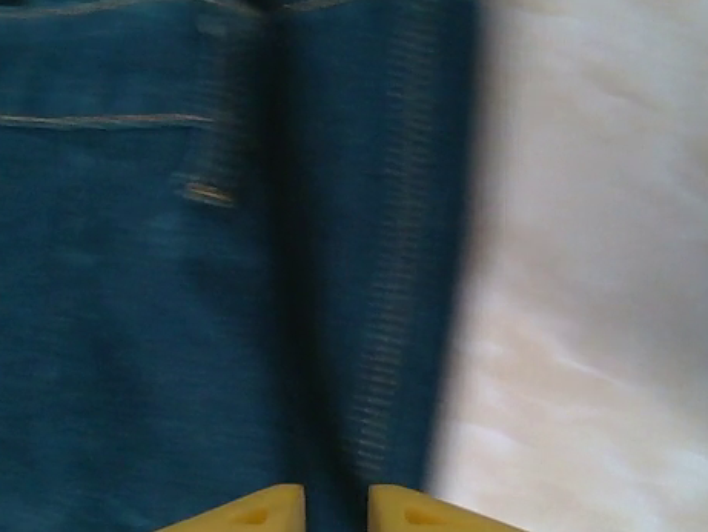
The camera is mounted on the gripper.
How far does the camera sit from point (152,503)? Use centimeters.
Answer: 17.1cm
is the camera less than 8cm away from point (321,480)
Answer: No
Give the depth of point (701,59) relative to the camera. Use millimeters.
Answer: 169mm
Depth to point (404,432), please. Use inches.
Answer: 6.8in
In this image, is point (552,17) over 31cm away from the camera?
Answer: No
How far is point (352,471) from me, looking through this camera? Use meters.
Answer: 0.172m
